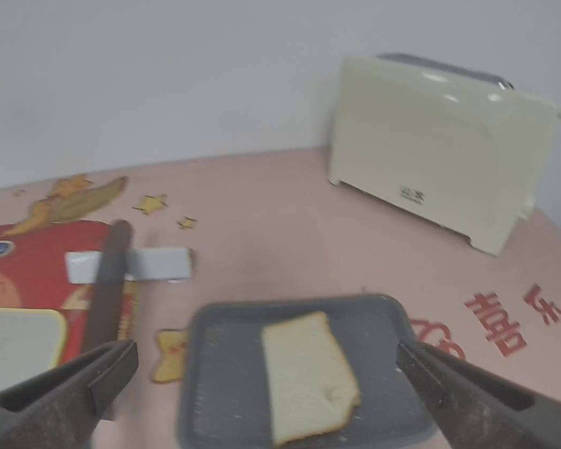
What distance is the grey plate @ (215, 397) from the camera at in meters? Answer in a sentence.
Answer:
It's about 0.162 metres away.
Which is further off, the surface at (252, 36) or the surface at (53, 254)? Tell me briefly.
Answer:
Farther: the surface at (252, 36)
Would you say the surface at (57, 185) is behind the surface at (359, 344), depth-wise, from the camera's view?
Answer:
yep
I want to know how far the surface at (57, 185) is from the grey plate @ (215, 397). (Unit: meters) Tell me briefly.
Answer:
0.409 metres or so.
depth of the surface at (166, 214)
(Unit: meters) Tell me briefly.
Answer:
Around 0.312 metres.
How far into the scene is the surface at (296, 369), counting from the camera in meters? Answer in a sentence.
Answer:
Its depth is about 0.166 metres.
Along the viewing direction, how far away is the surface at (332, 375) in meters? Tell me briefly.
Answer:
Roughly 0.158 metres.
